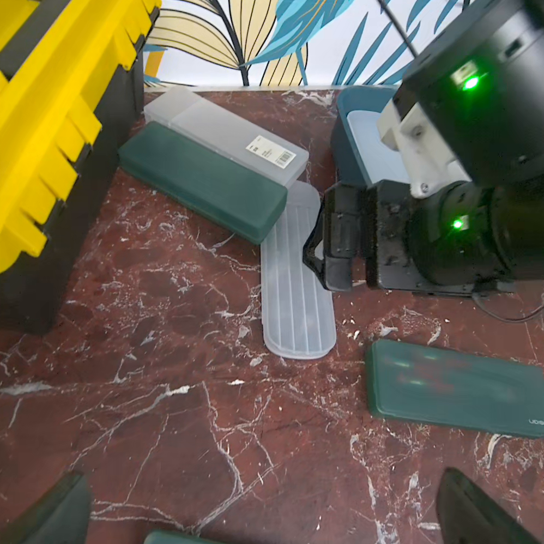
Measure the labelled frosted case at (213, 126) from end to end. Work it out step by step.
Actual size ≈ 21.7 cm
Endpoints: (154, 99), (303, 169)
Size in pixels = √((303 - 154)² + (169 - 99)²) = 165 px
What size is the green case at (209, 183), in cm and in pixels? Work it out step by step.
Actual size ≈ 19.9 cm
Endpoints: (128, 140), (276, 218)
Size in pixels = √((276 - 128)² + (218 - 140)²) = 167 px
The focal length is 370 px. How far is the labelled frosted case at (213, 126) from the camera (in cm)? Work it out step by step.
Distance from the camera = focal length · actual size / size in pixels = 370 · 21.7 / 165 = 48.7 cm
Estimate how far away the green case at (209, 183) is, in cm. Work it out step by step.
Distance from the camera = focal length · actual size / size in pixels = 370 · 19.9 / 167 = 44.1 cm
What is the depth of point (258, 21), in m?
0.541
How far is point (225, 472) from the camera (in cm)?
31.2
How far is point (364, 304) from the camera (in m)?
0.427
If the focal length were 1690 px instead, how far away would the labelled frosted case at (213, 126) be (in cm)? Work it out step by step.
Distance from the camera = focal length · actual size / size in pixels = 1690 · 21.7 / 165 = 222.3 cm
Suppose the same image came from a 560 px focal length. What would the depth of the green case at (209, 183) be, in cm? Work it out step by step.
Distance from the camera = focal length · actual size / size in pixels = 560 · 19.9 / 167 = 66.7 cm
